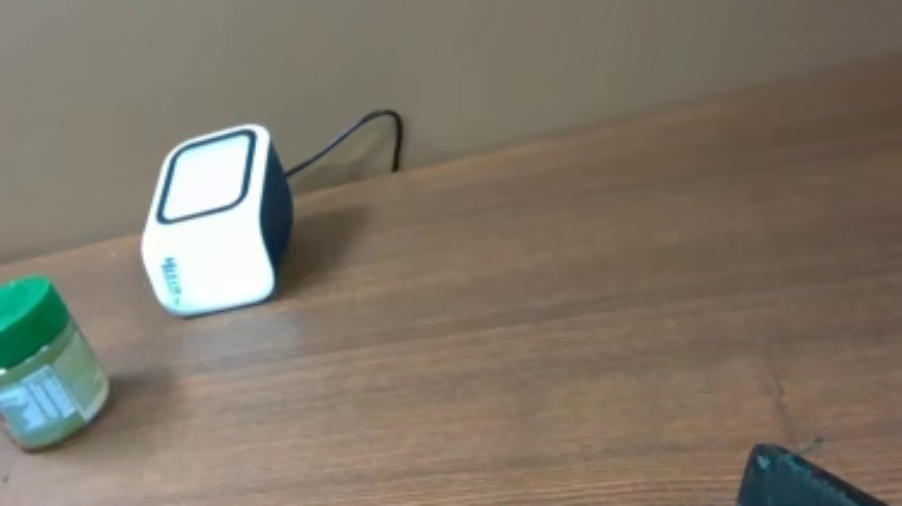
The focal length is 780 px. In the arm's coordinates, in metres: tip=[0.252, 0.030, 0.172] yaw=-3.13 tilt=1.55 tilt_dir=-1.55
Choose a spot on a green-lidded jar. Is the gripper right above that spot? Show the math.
Green-lidded jar: pixel (15, 340)
Going straight down, the gripper lands: below the image
Error right in the image: about -0.241 m
Error up in the image: about 0.277 m
Image right, in the arm's axes = (cos(yaw), sin(yaw)) = (cos(-3.13), sin(-3.13)) = (-1.000, -0.012)
Image up, in the arm's axes = (-sin(yaw), cos(yaw)) = (0.012, -1.000)
Move = error right * image right + error up * image up = -0.241 * (-1.000, -0.012) + 0.277 * (0.012, -1.000) = (0.244, -0.274) m
Goal = tip + move = (0.252, 0.030) + (0.244, -0.274) = (0.496, -0.244) m
Length of the move = sqrt(0.244^2 + (-0.274)^2) = 0.367 m
Lined up (within 0.02 m)? 0.367 >= 0.02, so no
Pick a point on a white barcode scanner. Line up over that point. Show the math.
White barcode scanner: pixel (220, 208)
Going straight down, the gripper lands: below the image
Error right in the image: about -0.144 m
Error up in the image: about 0.397 m
Image right, in the arm's axes = (cos(yaw), sin(yaw)) = (cos(-3.13), sin(-3.13)) = (-1.000, -0.012)
Image up, in the arm's axes = (-sin(yaw), cos(yaw)) = (0.012, -1.000)
Move = error right * image right + error up * image up = -0.144 * (-1.000, -0.012) + 0.397 * (0.012, -1.000) = (0.149, -0.395) m
Goal = tip + move = (0.252, 0.030) + (0.149, -0.395) = (0.401, -0.365) m
Length of the move = sqrt(0.149^2 + (-0.395)^2) = 0.422 m
Lined up to begin with (within 0.02 m)? 0.422 >= 0.02, so no
